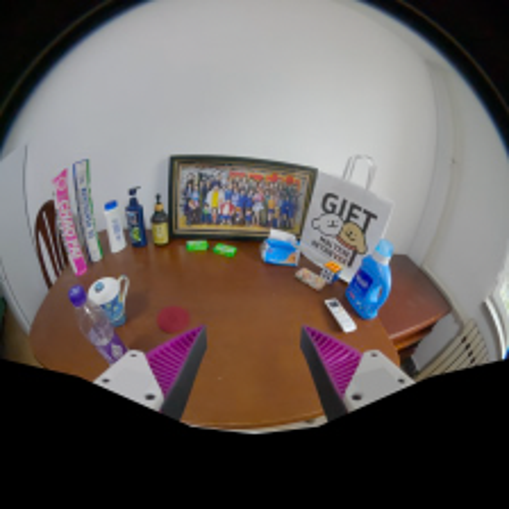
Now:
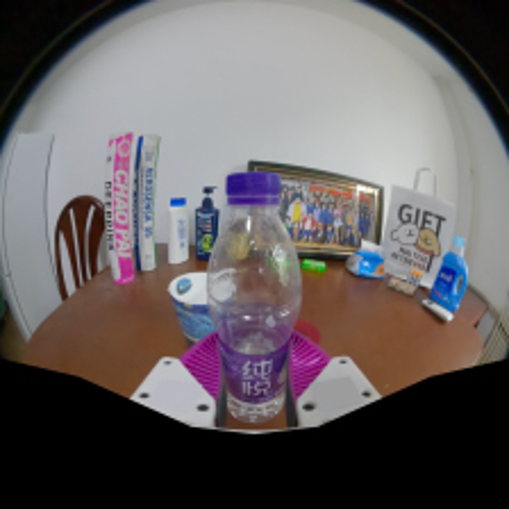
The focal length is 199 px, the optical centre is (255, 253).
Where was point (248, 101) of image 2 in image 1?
[174, 94]
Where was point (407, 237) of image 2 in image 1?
[329, 228]
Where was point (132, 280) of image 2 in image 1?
[86, 272]
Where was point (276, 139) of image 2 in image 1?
[198, 129]
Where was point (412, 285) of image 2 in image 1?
[325, 278]
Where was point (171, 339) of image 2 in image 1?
hidden
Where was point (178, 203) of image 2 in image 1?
[110, 206]
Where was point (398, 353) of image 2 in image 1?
[251, 353]
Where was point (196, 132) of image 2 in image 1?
[129, 133]
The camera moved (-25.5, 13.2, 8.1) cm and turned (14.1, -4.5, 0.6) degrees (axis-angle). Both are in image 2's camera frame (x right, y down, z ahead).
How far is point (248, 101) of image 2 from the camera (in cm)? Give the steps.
Same point in image 1: (174, 94)
Lens distortion: too large to triangulate
Depth by eye ≈ 61.9 cm
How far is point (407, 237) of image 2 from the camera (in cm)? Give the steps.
Same point in image 1: (329, 228)
Lens distortion: too large to triangulate
Depth by eye ≈ 58.7 cm
